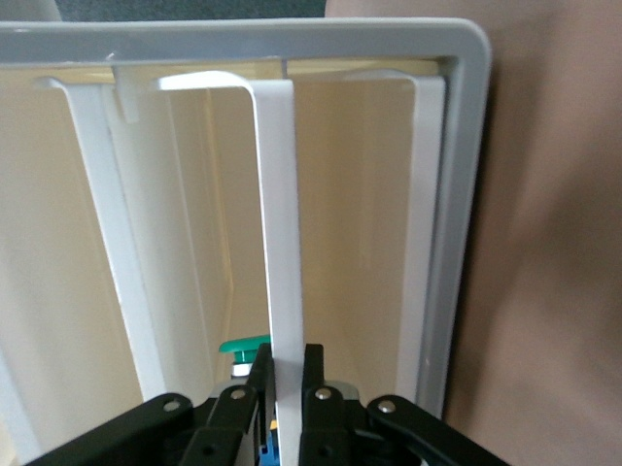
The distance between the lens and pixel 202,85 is 14.0cm.
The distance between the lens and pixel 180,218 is 23.5cm.
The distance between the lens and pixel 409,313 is 19.4cm.
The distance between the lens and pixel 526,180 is 13.8cm.
